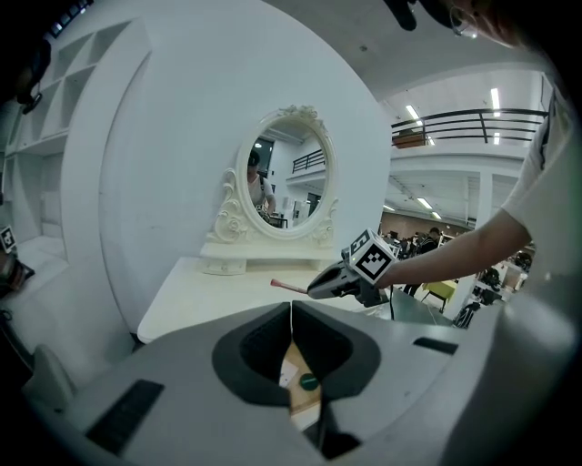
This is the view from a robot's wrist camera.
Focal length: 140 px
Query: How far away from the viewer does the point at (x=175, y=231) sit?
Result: Approx. 53.3 cm
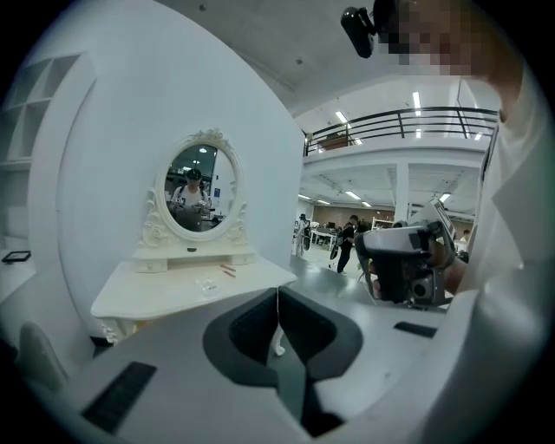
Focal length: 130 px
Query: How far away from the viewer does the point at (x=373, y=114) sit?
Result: Approx. 208.4 cm
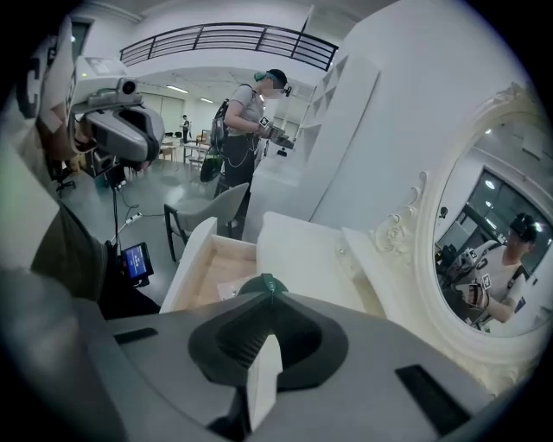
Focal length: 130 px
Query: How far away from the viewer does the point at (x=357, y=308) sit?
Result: Approx. 31.2 cm
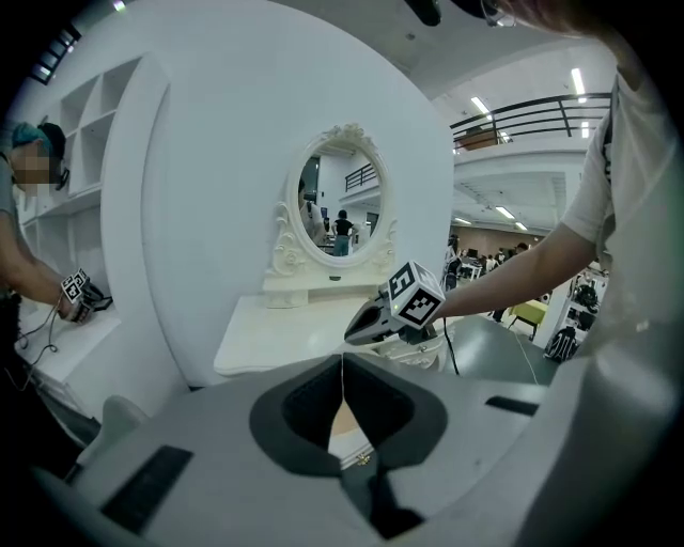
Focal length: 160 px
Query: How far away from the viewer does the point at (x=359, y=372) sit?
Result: Approx. 8.8 cm
